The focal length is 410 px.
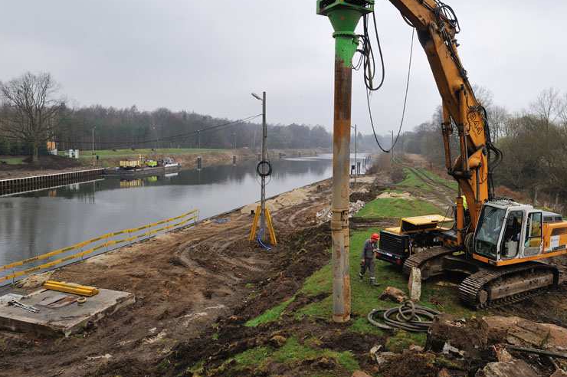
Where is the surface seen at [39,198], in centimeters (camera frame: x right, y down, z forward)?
(-2435, 93, 4361)

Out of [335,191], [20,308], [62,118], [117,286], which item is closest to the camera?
[335,191]

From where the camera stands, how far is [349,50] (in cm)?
746

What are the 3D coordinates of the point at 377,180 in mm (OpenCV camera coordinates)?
(11510, -1001, 48843)

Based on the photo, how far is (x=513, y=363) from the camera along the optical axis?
17.8ft

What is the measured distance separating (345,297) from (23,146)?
246 feet

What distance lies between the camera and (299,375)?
21.2ft

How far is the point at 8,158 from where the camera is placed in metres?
67.1

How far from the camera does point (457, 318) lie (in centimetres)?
837

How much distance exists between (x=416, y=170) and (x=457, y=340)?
5948 centimetres

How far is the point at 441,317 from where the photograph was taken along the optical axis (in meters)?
7.84

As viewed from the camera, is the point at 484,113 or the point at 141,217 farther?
the point at 141,217

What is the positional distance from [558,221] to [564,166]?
2543 centimetres

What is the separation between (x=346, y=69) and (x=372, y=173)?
183 feet

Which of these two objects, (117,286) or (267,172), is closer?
(117,286)

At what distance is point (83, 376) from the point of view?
8.80m

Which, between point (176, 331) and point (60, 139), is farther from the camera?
point (60, 139)

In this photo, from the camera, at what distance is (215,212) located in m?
35.7

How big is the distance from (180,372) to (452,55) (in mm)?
9451

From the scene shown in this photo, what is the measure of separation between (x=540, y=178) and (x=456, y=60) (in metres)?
31.6

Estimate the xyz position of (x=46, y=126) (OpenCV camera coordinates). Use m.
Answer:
(-38.72, -10.32, 70.49)

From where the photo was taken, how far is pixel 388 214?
2361 centimetres

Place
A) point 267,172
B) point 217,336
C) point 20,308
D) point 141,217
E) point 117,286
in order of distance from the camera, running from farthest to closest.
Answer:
point 141,217 > point 267,172 > point 117,286 > point 20,308 > point 217,336
